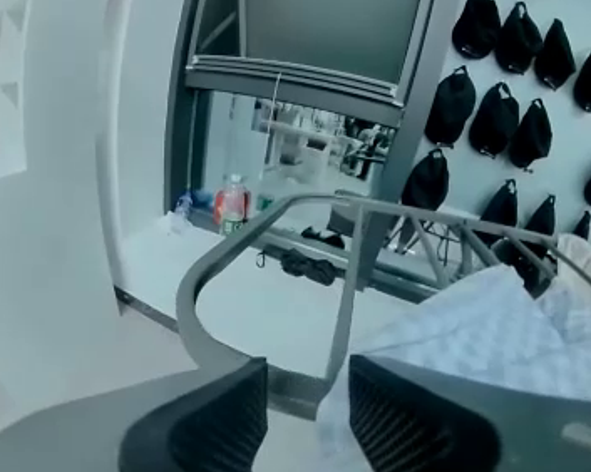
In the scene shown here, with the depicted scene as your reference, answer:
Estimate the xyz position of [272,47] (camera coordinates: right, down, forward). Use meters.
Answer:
(-0.118, -0.876, 1.015)

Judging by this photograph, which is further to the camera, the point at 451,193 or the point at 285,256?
the point at 285,256

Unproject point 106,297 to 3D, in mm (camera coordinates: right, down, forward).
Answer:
(-828, 268, 959)

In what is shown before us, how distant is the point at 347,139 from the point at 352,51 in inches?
15.20

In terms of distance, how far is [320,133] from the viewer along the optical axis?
1.05 m

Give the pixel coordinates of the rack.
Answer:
[350, 271]

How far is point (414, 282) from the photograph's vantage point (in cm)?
104.5

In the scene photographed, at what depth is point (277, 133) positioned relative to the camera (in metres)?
1.13

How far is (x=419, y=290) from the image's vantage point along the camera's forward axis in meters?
1.00

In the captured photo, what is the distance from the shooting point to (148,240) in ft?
3.46

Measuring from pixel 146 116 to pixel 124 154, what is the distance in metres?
0.17

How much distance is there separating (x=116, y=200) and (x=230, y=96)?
70.7 cm

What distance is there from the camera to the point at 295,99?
82.5 cm

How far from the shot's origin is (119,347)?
95.4cm

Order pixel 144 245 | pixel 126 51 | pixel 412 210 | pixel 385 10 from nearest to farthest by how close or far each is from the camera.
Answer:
pixel 412 210
pixel 126 51
pixel 385 10
pixel 144 245

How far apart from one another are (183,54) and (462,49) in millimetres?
1046

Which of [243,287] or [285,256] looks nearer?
[243,287]

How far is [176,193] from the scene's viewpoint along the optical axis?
1164mm
